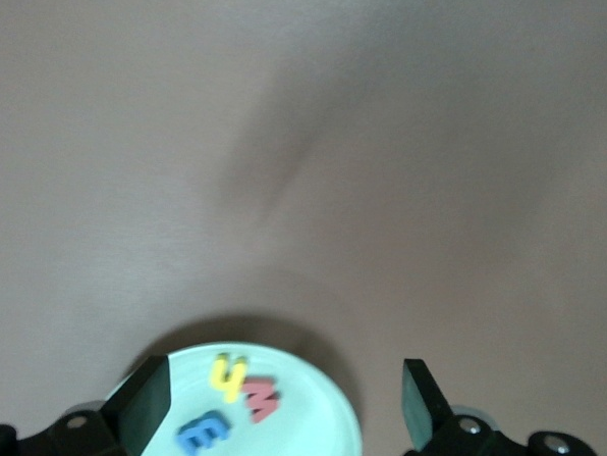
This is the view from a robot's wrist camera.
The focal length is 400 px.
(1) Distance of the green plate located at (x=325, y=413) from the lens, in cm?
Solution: 30.9 cm.
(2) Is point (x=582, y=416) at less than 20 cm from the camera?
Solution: No.
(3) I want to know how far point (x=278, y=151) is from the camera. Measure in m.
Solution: 0.271 m.
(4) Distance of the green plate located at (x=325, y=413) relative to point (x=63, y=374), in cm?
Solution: 19.8 cm.
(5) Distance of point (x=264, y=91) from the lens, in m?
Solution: 0.261 m.
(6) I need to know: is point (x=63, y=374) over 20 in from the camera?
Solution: No.
